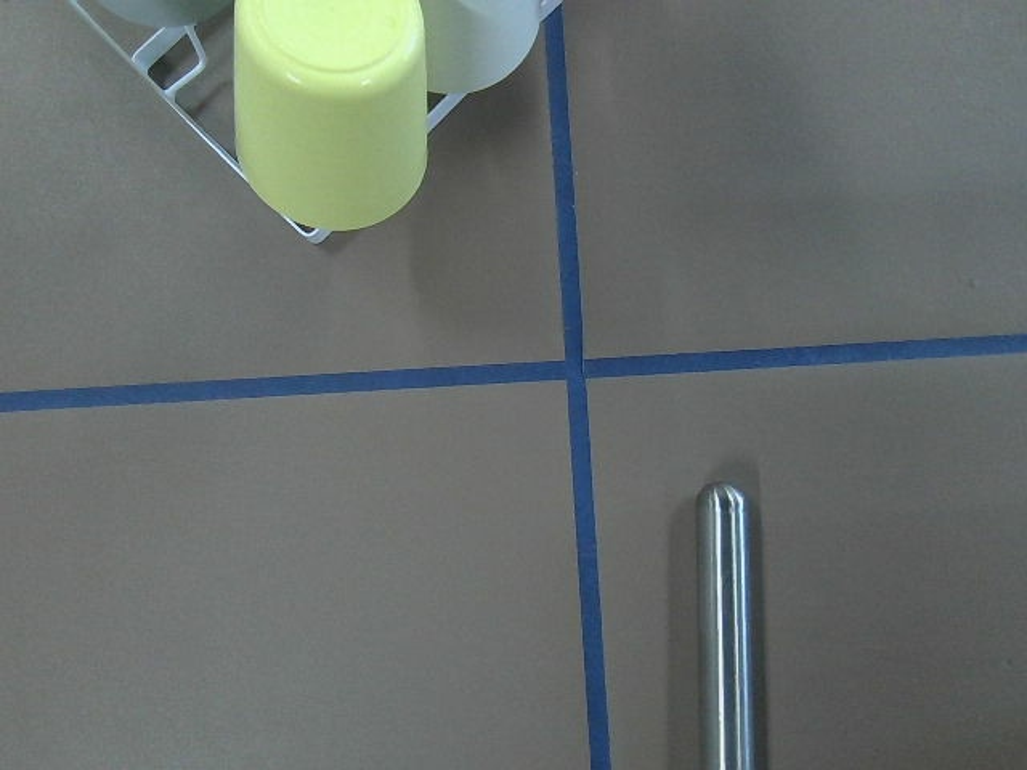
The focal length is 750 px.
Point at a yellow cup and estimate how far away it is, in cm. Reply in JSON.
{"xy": [329, 71], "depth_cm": 22.5}
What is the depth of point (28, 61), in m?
0.39
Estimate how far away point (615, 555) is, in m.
0.37
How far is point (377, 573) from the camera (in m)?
0.37
